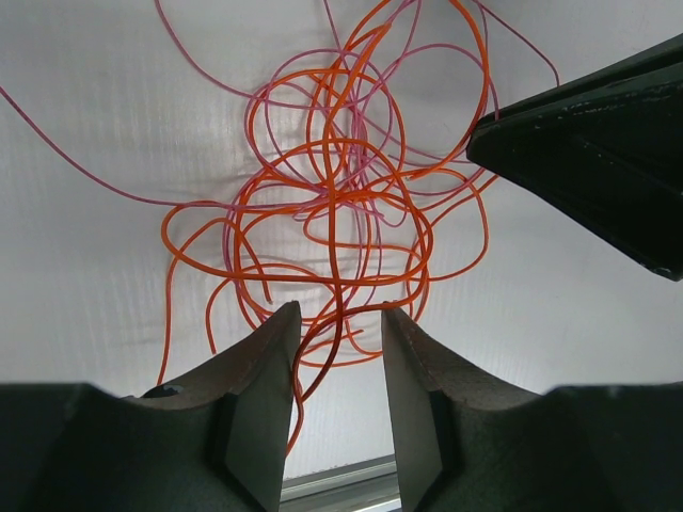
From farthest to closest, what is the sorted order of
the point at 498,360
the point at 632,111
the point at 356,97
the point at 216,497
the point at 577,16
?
the point at 498,360 → the point at 577,16 → the point at 356,97 → the point at 632,111 → the point at 216,497

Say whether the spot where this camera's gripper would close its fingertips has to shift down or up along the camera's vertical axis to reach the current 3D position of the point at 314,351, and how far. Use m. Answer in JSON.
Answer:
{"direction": "down", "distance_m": 0.032}

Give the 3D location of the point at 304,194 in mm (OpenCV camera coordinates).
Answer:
(-19, -33, 205)

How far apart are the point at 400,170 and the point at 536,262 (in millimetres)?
125

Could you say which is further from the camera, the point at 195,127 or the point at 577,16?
the point at 577,16

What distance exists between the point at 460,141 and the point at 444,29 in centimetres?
5.5

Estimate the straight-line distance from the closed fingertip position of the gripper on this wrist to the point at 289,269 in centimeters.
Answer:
7.1

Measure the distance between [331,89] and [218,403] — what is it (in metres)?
0.17

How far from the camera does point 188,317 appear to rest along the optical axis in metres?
0.20

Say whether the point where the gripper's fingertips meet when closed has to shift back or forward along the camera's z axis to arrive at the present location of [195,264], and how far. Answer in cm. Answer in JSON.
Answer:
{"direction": "forward", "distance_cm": 4.0}

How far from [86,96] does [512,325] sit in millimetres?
273

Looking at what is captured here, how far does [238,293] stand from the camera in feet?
0.68

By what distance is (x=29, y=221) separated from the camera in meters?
0.17

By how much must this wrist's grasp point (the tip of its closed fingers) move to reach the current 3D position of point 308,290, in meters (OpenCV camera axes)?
(-0.017, -0.002, 0.072)

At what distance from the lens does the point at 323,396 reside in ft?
0.81

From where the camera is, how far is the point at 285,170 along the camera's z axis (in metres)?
0.20

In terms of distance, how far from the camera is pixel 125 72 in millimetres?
163

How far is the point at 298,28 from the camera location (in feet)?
0.60

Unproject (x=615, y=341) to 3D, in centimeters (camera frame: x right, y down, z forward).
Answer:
(22.2, 6.5, 33.9)

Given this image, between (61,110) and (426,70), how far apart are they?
16.3 cm

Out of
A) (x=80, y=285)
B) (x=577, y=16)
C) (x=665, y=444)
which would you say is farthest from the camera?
(x=577, y=16)

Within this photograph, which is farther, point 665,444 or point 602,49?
point 602,49

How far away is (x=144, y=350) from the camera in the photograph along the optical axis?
0.20 meters

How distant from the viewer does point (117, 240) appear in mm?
180

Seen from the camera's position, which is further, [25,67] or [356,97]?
[356,97]

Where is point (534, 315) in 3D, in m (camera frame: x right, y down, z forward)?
(0.134, 0.037, 0.293)

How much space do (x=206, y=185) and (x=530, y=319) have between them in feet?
0.76
